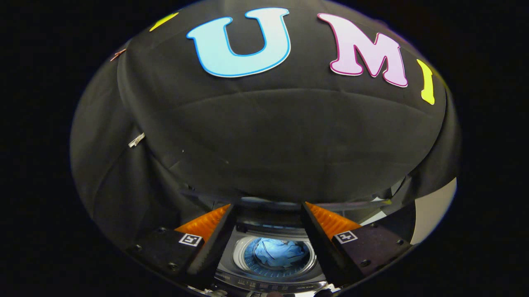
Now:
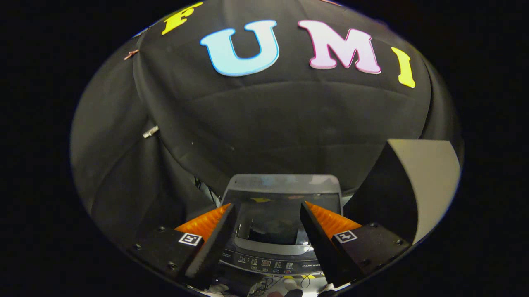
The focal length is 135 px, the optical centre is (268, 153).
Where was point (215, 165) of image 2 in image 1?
[209, 175]
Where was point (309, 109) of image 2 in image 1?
[321, 124]
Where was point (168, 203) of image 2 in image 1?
[162, 212]
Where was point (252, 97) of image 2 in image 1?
[251, 105]
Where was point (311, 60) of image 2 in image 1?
[333, 63]
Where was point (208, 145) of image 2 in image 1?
[200, 156]
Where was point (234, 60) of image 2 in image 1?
[229, 57]
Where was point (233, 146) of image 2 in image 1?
[228, 159]
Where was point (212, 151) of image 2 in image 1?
[204, 162]
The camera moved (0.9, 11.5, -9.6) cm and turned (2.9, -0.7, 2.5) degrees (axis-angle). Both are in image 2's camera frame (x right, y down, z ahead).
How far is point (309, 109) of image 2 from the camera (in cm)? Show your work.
In image 1: (321, 124)
Lens distortion: too large to triangulate
Depth ≈ 54.0 cm
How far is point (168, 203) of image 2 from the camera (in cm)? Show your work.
In image 1: (162, 212)
Lens distortion: too large to triangulate
Depth ≈ 68.6 cm
